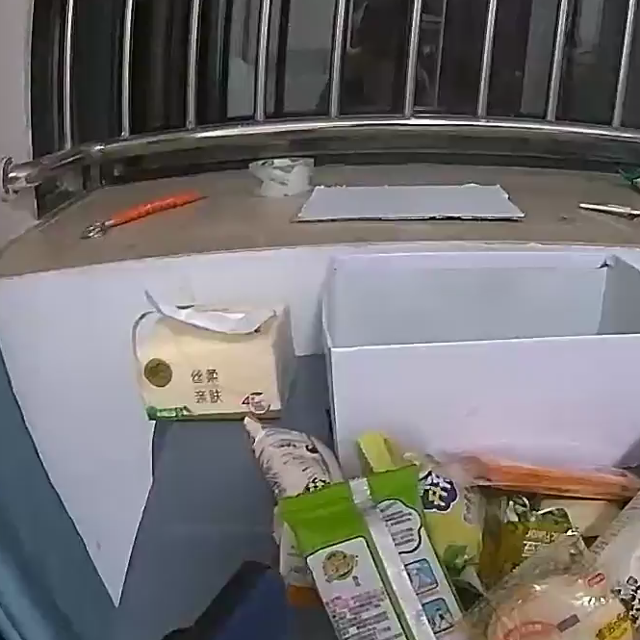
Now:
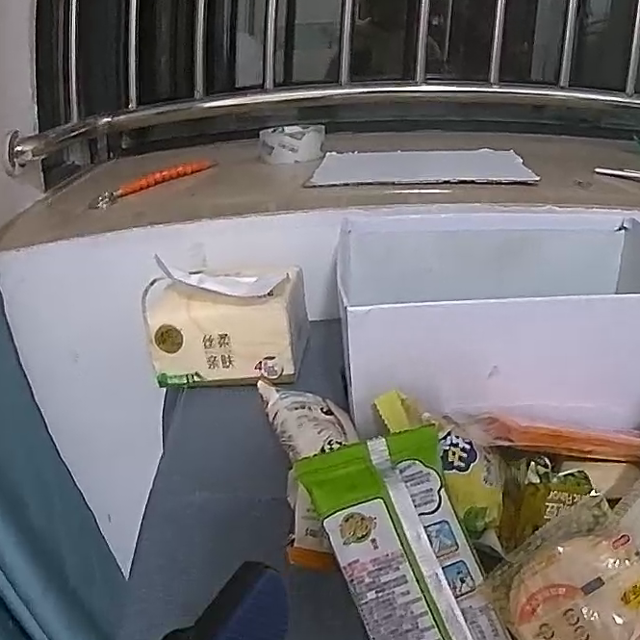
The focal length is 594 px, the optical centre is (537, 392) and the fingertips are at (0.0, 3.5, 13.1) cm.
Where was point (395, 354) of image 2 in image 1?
[378, 394]
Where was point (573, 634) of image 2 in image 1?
out of view
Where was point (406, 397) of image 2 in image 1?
[388, 437]
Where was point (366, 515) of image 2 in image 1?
[348, 553]
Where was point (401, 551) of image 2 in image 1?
[382, 588]
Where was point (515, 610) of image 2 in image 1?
out of view
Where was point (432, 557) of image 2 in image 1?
[412, 594]
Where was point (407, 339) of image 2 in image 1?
[390, 379]
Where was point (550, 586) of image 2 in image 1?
[527, 623]
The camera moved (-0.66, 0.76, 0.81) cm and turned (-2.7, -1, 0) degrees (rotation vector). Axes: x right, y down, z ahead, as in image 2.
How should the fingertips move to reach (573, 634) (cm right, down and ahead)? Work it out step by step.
Same point in image 1: out of view, so can't triangulate
Depth: about 26.6 cm
Right of the camera: about 1.7 cm
Down from the camera: about 11.5 cm
Offset = (right, down, depth) - fingertips = (1.7, 11.5, 26.6) - (0.0, 3.5, 13.1) = (1.7, 8.0, 13.5) cm
Between the fingers? no
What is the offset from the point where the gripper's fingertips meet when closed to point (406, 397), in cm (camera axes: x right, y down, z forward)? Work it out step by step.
Same point in image 1: (388, 437)
Lens distortion: small
Without the rotation = (388, 437) rotated by (2.7, 1, 0) degrees = (399, 409)
Parallax in y = 409 - 397 = 12 px
Pixels from centre = 409 - 392 = 17 px
Depth = (focal length * move down - pixels from centre * move ahead) / parallax = (594 * 0.76 - 17 * 0.81) / 12 = (451.44 - 13.77) / 12 = 437.67 / 12 = 36.5 cm
Right of the camera = (x - centre x) * depth / focal length = (406 - 537) * 36.5 / 594 = -8.0 cm
Down from the camera = (y - centre y) * depth / focal length = (397 - 392) * 36.5 / 594 = 0.3 cm
Offset = (right, down, depth) - fingertips = (-8.0, 0.3, 36.5) - (0.0, 3.5, 13.1) = (-8.0, -3.2, 23.4) cm
Between the fingers? no
